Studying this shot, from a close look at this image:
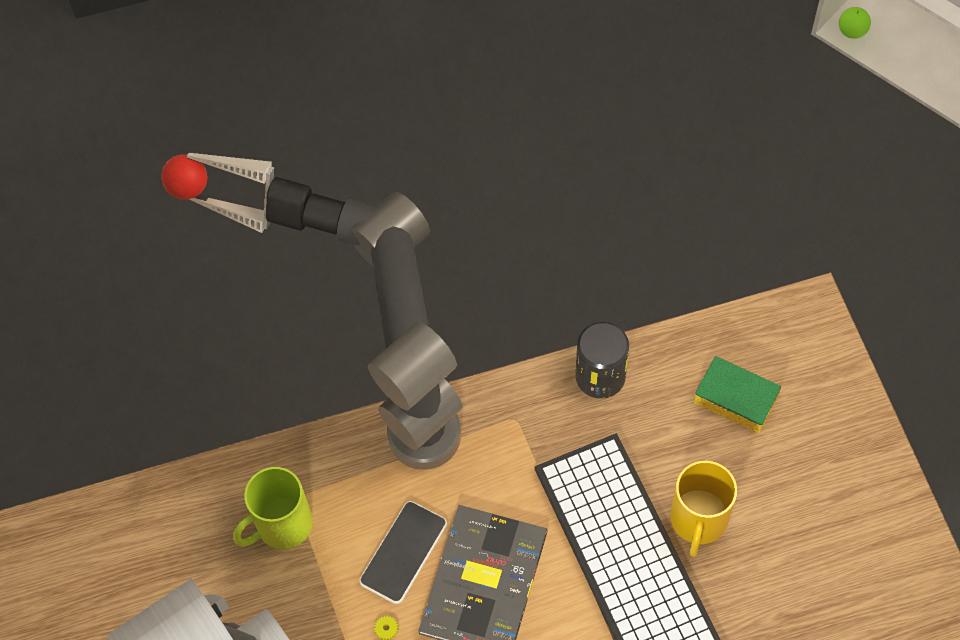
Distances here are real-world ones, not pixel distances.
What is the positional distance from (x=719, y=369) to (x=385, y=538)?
541mm

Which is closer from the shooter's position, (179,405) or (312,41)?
(179,405)

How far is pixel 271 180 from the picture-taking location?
2.346 m

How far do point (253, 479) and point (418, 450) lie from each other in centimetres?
24.4

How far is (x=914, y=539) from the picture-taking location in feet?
7.426

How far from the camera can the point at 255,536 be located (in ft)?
7.414

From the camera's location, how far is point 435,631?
2.207 metres

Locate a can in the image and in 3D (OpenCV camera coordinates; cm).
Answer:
[601, 360], at (17.1, 5.7, 228.2)

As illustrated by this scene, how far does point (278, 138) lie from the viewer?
345.4 centimetres

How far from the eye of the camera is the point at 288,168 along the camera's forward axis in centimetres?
341.9

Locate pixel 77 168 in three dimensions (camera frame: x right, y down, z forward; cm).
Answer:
(-85.4, -32.1, 343.4)

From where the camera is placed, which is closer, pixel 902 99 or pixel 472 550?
pixel 472 550

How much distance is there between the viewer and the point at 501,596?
2227mm

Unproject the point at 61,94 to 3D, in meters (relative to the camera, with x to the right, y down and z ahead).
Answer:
(-0.911, -0.491, 3.523)

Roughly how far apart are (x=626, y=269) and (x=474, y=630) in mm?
1237

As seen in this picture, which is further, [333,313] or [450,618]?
[333,313]

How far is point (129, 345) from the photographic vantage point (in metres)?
3.238

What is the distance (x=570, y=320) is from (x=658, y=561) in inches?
41.35

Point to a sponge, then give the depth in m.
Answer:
[737, 394], 2.334 m
